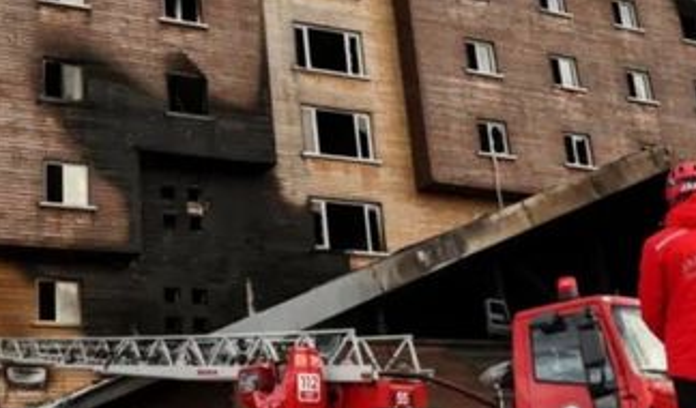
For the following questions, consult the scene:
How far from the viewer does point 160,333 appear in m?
30.0

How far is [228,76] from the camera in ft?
107

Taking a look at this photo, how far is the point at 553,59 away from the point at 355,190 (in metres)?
9.16

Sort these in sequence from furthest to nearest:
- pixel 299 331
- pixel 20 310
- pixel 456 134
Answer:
pixel 456 134, pixel 20 310, pixel 299 331

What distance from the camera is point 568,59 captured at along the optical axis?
39.7 meters

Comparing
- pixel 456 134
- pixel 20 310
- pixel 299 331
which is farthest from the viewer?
pixel 456 134

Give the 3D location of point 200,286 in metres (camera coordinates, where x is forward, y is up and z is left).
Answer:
(31.19, -2.16, 3.84)

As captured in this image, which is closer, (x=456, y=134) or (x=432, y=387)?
(x=432, y=387)

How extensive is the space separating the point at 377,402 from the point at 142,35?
19.3 m

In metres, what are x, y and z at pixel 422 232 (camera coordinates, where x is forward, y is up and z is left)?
(35.02, -0.83, -2.12)

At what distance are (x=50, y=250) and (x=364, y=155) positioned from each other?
402 inches

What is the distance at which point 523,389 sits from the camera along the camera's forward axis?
1181 centimetres

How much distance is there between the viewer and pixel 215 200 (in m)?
32.1

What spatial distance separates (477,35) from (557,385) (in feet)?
89.7

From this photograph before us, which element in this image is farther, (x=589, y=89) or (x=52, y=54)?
(x=589, y=89)

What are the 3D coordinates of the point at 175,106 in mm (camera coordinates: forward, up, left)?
(31967, 2629, 4650)

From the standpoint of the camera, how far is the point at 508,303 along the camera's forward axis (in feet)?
77.8

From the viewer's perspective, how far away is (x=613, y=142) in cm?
3914

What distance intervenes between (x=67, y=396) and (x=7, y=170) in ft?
19.2

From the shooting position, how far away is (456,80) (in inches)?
1438

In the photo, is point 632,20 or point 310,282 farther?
point 632,20

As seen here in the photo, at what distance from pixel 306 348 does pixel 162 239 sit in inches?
646

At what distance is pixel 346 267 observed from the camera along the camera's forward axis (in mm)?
33274
